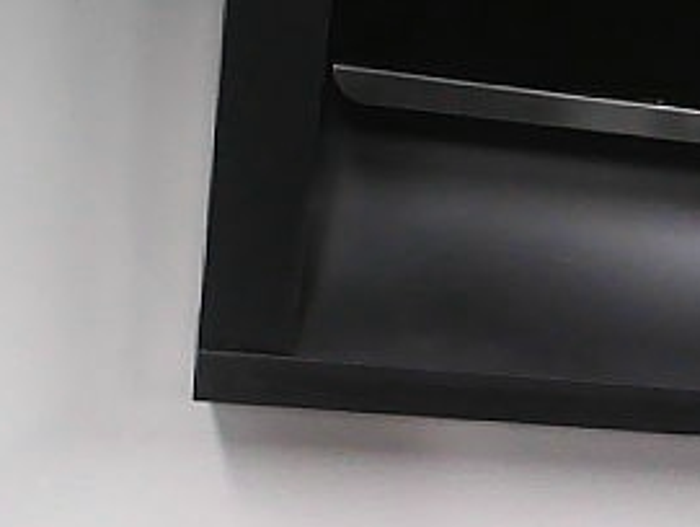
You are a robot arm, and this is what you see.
The depth of pixel (455, 133) is 0.526m.
The depth of pixel (675, 156) is 0.544m.
The depth of pixel (450, 458) is 0.568m.
